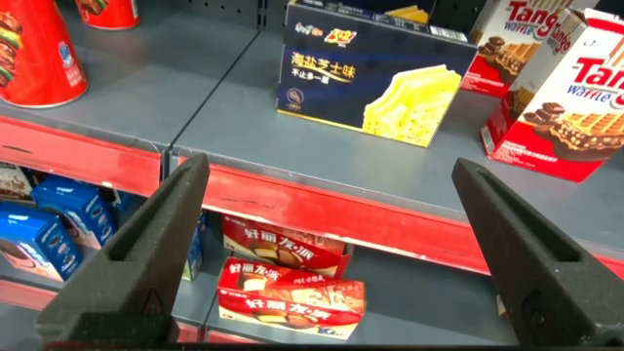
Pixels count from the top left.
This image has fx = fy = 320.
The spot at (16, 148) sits 0.279 metres from the camera.
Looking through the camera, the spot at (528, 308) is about 0.080 metres away.
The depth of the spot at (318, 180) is 0.276 metres.
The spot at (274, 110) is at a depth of 0.332 metres.
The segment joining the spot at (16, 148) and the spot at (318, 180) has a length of 0.269 metres.
